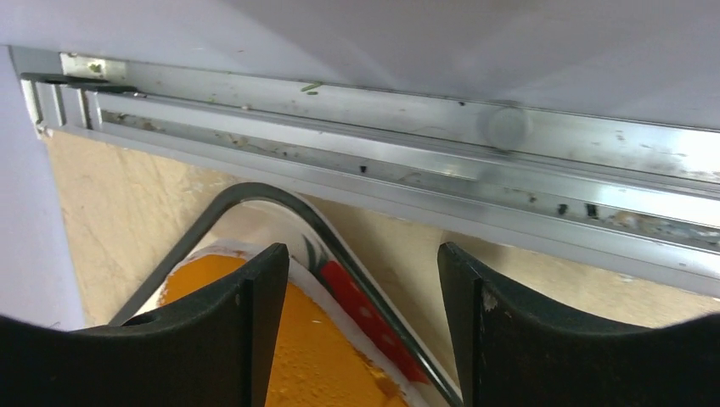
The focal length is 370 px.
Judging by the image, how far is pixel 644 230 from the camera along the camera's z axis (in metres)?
0.12

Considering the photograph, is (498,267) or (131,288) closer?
(498,267)

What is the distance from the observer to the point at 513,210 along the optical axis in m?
0.14

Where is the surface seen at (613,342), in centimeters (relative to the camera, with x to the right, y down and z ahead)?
(3.1, 1.7, 4.5)

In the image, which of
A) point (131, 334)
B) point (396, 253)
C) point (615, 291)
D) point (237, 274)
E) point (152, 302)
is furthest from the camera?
point (152, 302)

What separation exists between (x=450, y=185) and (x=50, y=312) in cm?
34.6

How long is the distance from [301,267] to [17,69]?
0.26m

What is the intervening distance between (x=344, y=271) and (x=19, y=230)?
27.4 cm

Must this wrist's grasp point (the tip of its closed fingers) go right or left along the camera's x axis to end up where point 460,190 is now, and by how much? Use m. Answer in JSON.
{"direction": "right", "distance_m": 0.039}

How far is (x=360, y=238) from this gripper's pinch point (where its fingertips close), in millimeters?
17

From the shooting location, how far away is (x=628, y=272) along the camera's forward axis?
126 millimetres

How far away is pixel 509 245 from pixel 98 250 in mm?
275

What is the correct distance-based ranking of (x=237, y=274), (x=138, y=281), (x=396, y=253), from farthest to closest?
(x=138, y=281) → (x=396, y=253) → (x=237, y=274)

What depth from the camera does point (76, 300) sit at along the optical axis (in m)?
0.30

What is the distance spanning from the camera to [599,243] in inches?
5.09

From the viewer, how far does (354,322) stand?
0.499 feet

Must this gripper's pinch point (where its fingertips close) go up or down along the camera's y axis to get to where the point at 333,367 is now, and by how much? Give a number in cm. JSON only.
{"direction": "down", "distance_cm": 4.6}

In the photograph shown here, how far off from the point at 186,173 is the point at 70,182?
0.384 ft

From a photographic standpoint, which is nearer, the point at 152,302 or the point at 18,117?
the point at 152,302

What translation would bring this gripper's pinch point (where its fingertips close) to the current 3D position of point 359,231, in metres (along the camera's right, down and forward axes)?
(-0.002, -0.006, 0.016)

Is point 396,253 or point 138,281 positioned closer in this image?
point 396,253

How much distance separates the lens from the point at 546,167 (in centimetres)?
13.7

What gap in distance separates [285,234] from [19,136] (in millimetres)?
238

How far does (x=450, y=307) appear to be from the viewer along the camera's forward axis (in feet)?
0.42

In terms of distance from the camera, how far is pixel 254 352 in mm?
103

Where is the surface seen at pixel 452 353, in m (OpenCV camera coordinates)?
(0.038, 0.065, 0.164)

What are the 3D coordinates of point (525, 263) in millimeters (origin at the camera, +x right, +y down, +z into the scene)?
(61, 21, 140)
